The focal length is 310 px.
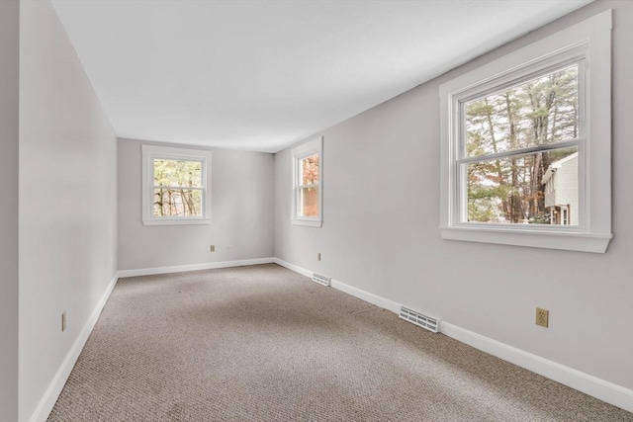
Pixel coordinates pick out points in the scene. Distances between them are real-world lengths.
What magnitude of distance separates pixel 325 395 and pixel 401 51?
240 cm

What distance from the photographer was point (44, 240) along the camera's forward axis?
5.16ft

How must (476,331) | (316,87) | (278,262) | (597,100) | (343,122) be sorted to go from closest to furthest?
1. (597,100)
2. (476,331)
3. (316,87)
4. (343,122)
5. (278,262)

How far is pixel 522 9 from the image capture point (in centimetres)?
182

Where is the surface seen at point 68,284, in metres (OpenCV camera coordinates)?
(-1.65, 0.49, 2.03)

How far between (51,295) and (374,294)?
281 cm

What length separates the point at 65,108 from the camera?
198 cm

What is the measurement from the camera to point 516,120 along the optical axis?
2.24 metres

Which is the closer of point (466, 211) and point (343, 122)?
point (466, 211)

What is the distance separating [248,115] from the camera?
3.77 meters

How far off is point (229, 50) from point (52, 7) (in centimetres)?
102

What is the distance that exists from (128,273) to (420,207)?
4528mm

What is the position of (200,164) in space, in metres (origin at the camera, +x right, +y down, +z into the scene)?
(-2.10, -0.84, 5.51)

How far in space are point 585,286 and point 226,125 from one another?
4.01 metres

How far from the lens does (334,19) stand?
6.30 ft

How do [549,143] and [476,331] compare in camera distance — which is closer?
[549,143]

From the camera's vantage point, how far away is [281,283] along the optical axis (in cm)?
443

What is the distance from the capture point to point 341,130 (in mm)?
4066

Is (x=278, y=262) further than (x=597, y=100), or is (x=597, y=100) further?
(x=278, y=262)

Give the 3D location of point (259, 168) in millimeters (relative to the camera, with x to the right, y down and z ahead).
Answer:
(-1113, -832, 5980)

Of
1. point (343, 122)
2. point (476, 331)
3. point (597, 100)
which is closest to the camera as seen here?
point (597, 100)

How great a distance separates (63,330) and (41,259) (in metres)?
0.66

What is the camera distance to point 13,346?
1.26 meters
